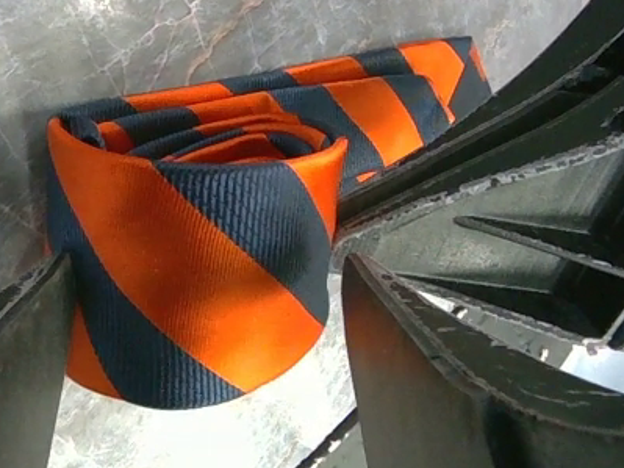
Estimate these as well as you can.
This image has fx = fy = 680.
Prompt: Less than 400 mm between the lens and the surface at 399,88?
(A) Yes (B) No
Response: (A)

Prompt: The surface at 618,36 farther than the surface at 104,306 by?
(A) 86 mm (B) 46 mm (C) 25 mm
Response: (B)

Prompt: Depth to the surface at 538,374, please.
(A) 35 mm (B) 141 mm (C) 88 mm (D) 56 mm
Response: (C)

